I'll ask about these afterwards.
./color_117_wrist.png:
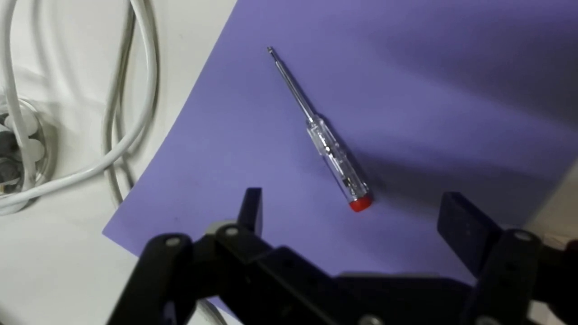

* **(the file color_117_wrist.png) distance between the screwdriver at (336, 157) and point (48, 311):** 32.5 cm
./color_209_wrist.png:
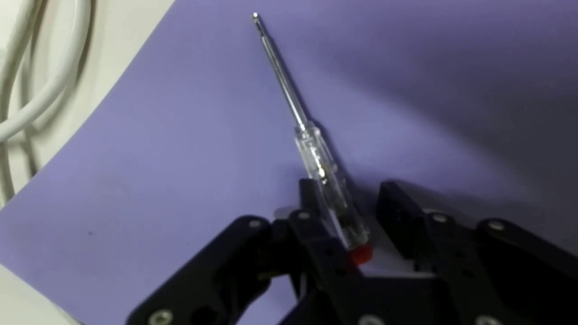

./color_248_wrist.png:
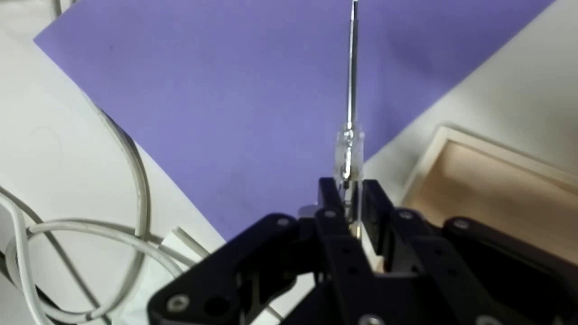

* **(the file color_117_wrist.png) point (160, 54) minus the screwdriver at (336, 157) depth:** 3.9 cm
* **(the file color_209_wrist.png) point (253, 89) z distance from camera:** 18.0 cm
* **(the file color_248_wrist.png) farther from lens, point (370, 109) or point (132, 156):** point (132, 156)
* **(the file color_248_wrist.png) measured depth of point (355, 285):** 8.2 cm
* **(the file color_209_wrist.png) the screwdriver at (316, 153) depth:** 16.7 cm
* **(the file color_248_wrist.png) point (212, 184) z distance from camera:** 28.2 cm
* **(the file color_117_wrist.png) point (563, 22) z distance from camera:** 20.6 cm
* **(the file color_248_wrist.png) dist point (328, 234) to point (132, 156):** 24.1 cm
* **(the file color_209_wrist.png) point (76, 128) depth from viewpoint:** 20.0 cm
